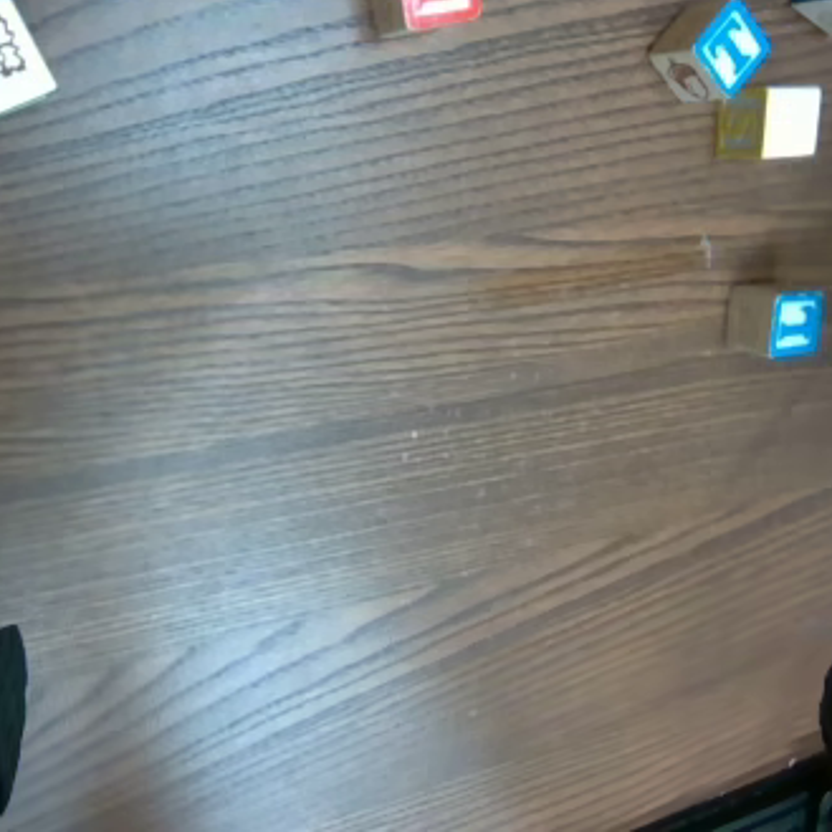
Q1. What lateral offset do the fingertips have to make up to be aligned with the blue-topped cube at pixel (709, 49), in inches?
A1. Right by 5.2 in

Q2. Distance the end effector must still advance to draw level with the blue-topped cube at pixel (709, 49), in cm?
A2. About 29.2 cm

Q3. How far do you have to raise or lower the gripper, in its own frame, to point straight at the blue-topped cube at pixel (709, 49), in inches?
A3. Up by 1.8 in

